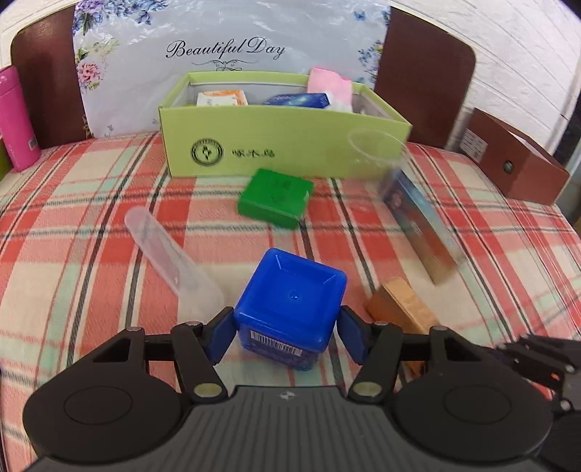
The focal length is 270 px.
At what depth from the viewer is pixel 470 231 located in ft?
1.007

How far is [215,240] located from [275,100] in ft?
0.764

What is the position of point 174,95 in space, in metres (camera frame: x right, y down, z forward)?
(-0.131, -0.176, 0.260)

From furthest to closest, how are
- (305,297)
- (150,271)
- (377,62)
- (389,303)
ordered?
1. (377,62)
2. (150,271)
3. (389,303)
4. (305,297)

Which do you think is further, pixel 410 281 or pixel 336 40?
pixel 336 40

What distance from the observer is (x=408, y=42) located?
1.033 ft

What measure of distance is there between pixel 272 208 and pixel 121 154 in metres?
0.250

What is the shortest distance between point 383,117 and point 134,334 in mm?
365

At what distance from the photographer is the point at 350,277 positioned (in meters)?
0.231

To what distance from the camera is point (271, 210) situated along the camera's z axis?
0.248 meters

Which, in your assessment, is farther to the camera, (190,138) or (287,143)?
(287,143)

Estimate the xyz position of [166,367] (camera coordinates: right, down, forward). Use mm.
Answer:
(-81, 83, 157)

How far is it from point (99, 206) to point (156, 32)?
0.258 meters

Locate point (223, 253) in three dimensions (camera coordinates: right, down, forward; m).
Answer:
(-0.055, 0.007, 0.231)

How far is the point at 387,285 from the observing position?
18.4 centimetres

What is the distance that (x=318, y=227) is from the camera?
0.267 meters

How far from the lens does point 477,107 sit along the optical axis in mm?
430

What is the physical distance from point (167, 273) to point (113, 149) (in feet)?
0.848

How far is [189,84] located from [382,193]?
0.311m

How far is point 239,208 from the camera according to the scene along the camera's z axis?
0.257 metres

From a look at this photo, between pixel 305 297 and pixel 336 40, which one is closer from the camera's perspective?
pixel 305 297

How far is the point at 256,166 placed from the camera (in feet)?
0.963

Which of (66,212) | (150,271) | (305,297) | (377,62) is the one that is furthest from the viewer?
(377,62)
